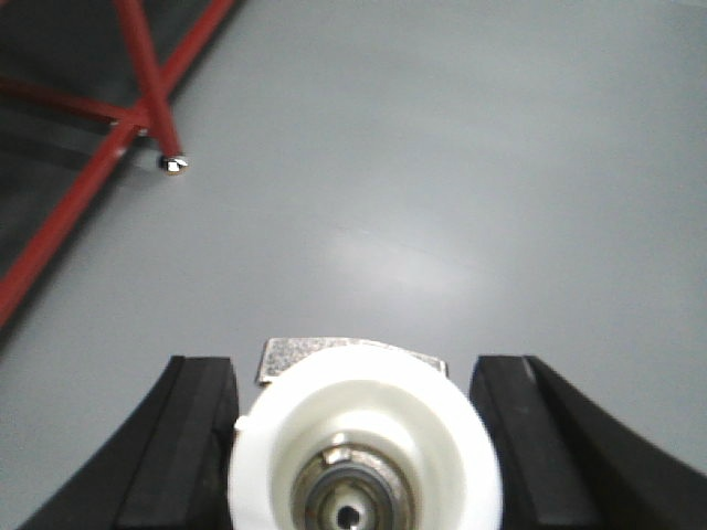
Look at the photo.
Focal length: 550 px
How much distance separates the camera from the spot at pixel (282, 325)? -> 4.2 feet
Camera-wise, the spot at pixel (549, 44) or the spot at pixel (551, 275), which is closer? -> The spot at pixel (551, 275)
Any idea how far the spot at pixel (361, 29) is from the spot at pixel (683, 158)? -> 3.7 feet
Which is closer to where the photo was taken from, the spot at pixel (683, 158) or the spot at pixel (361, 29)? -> The spot at pixel (683, 158)
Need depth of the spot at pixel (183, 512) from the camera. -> 0.3 feet
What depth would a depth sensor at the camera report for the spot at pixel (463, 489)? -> 0.3 feet
